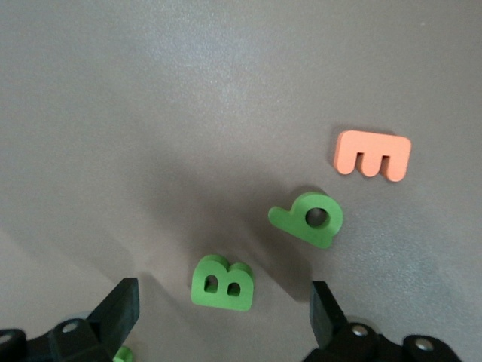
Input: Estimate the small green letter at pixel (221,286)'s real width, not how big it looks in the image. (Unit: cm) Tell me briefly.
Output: To grasp the small green letter at pixel (221,286), the gripper must open about 3.1 cm.
